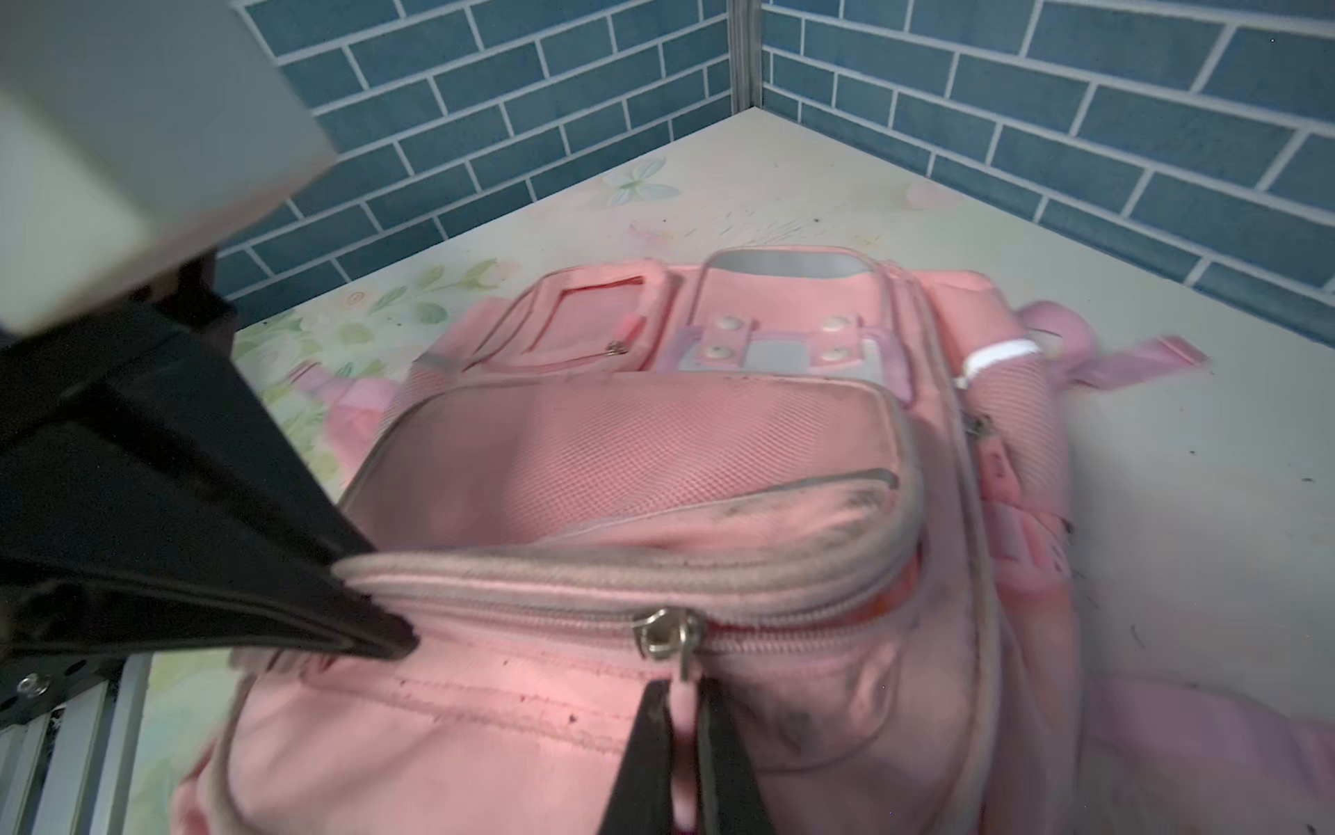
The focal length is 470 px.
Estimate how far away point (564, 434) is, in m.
0.182
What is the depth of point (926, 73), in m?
0.467
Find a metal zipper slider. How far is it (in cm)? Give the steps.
Position in the image: (669, 630)
Edges: (632, 624), (695, 648)
Size in pixels = sqrt((695 - 632)^2 + (648 - 624)^2) = 67 px
Actual size ≈ 1.2 cm
Distance from the camera = focal length * actual size / size in pixels = 470 * 1.2 / 67 = 8.4 cm
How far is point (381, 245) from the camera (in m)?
0.576
